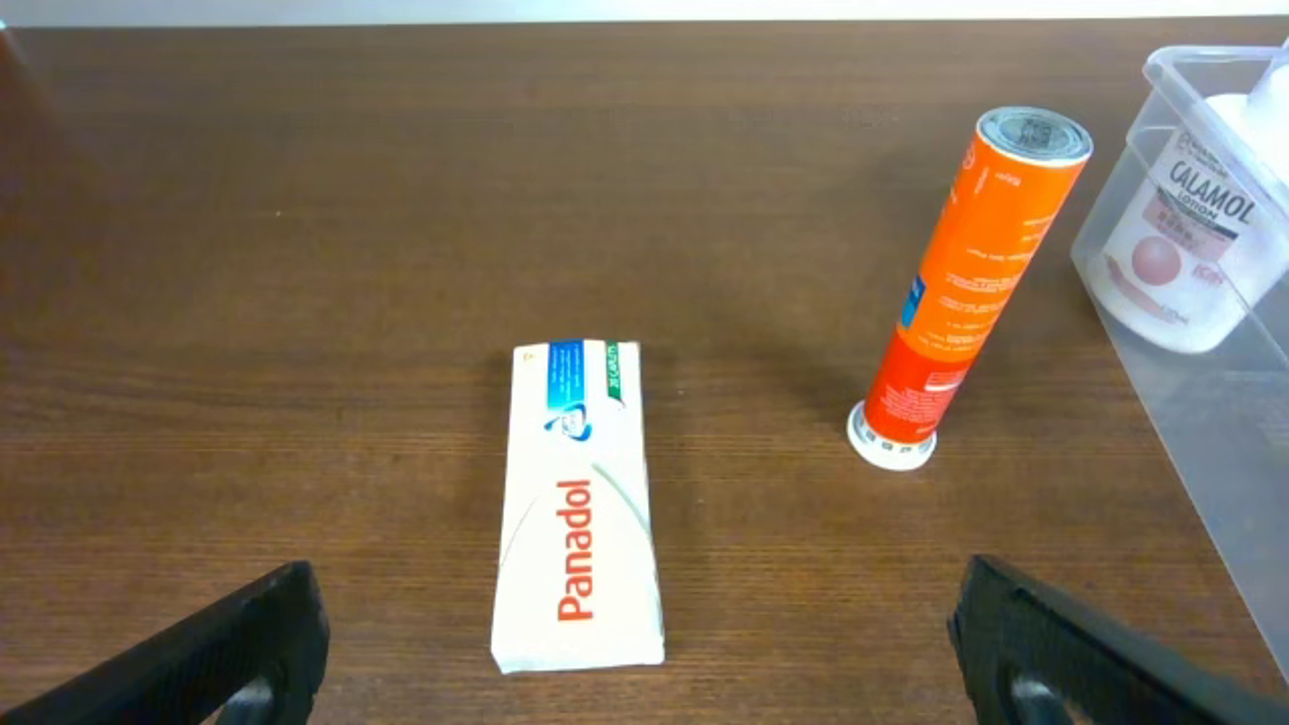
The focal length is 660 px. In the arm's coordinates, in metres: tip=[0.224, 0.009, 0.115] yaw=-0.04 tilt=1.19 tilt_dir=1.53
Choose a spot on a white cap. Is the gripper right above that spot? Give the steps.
White cap: at (897, 456)
Going straight down, the gripper lands: below the picture
Gap right in the picture ≈ 0.099 m
Gap up in the picture ≈ 0.107 m
Picture right, in the arm's axes = (cos(yaw), sin(yaw)) = (cos(-0.04), sin(-0.04)) = (0.999, -0.040)
Picture up, in the arm's axes = (-sin(yaw), cos(yaw)) = (0.040, 0.999)
Move = gap right × picture right + gap up × picture up = 0.099 × (0.999, -0.040) + 0.107 × (0.040, 0.999) = (0.103, 0.103) m
New position = tip + move = (0.224, 0.009) + (0.103, 0.103) = (0.327, 0.112) m
Distance to move = √(0.103² + 0.103²) = 0.146 m
Lined up (within 0.02 m)? 0.146 ≥ 0.02, so no
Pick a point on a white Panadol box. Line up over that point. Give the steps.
White Panadol box: at (579, 603)
Going straight down, the gripper lands: below the picture
Gap right in the picture ≈ -0.021 m
Gap up in the picture ≈ 0.040 m
Picture right, in the arm's axes = (cos(yaw), sin(yaw)) = (cos(-0.04), sin(-0.04)) = (0.999, -0.040)
Picture up, in the arm's axes = (-sin(yaw), cos(yaw)) = (0.040, 0.999)
Move = gap right × picture right + gap up × picture up = -0.021 × (0.999, -0.040) + 0.040 × (0.040, 0.999) = (-0.019, 0.041) m
New position = tip + move = (0.224, 0.009) + (-0.019, 0.041) = (0.205, 0.050) m
Distance to move = √((-0.019)² + 0.041²) = 0.045 m
Lined up already (within 0.02 m)? 0.045 ≥ 0.02, so no
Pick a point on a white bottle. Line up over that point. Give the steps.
White bottle: at (1189, 264)
Going straight down, the gripper lands: below the picture
Gap right in the picture ≈ 0.222 m
Gap up in the picture ≈ 0.170 m
Picture right, in the arm's axes = (cos(yaw), sin(yaw)) = (cos(-0.04), sin(-0.04)) = (0.999, -0.040)
Picture up, in the arm's axes = (-sin(yaw), cos(yaw)) = (0.040, 0.999)
Move = gap right × picture right + gap up × picture up = 0.222 × (0.999, -0.040) + 0.170 × (0.040, 0.999) = (0.229, 0.161) m
New position = tip + move = (0.224, 0.009) + (0.229, 0.161) = (0.453, 0.170) m
Distance to move = √(0.229² + 0.161²) = 0.280 m
Lined up already (within 0.02 m)? 0.280 ≥ 0.02, so no
